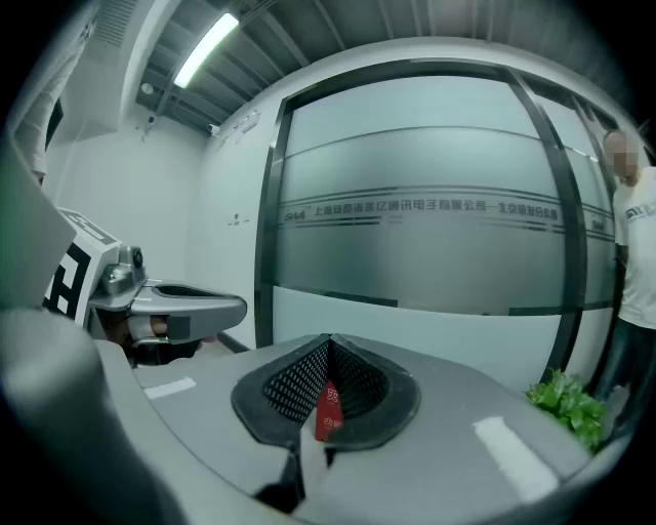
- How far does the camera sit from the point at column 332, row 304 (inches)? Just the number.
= 36.4
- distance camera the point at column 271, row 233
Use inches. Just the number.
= 44.2
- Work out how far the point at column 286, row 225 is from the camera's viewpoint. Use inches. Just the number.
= 43.5
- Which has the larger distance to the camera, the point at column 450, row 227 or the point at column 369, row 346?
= point at column 450, row 227
